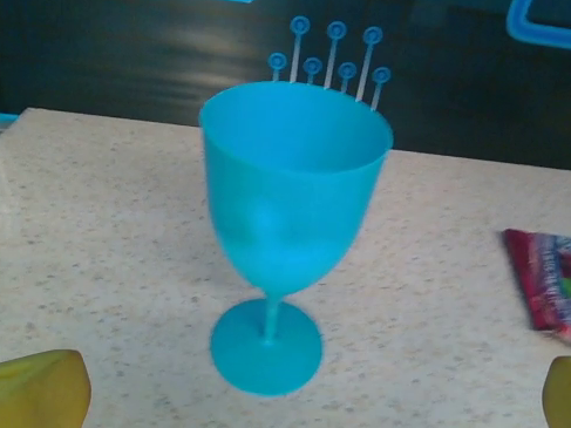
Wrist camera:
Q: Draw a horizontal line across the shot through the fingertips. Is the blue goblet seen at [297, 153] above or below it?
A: above
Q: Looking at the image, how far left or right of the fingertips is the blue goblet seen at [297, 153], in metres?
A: left by 0.010 metres
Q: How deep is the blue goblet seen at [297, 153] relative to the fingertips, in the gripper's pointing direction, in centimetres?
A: 16.4 centimetres
